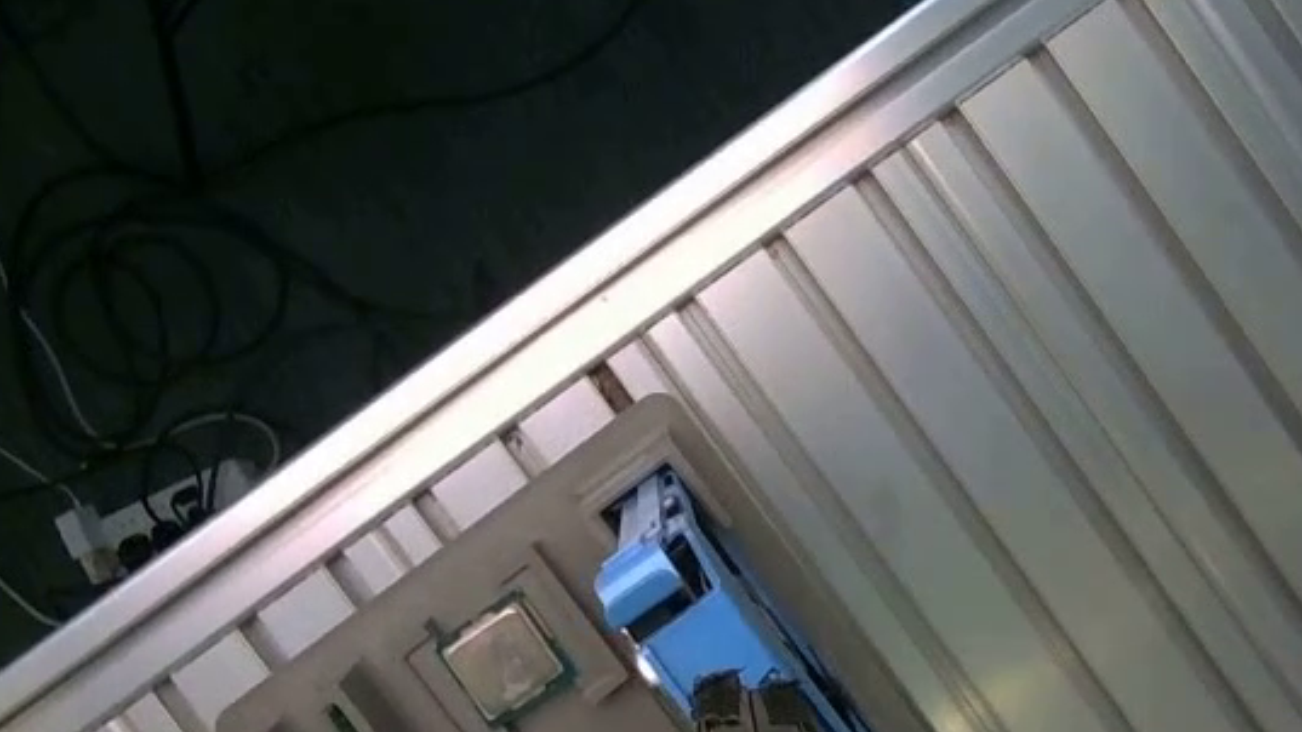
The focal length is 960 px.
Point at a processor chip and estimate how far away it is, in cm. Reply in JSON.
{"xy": [503, 658], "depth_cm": 33.2}
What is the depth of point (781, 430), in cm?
35.2
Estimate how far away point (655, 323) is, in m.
0.349
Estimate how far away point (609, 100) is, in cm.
114.7
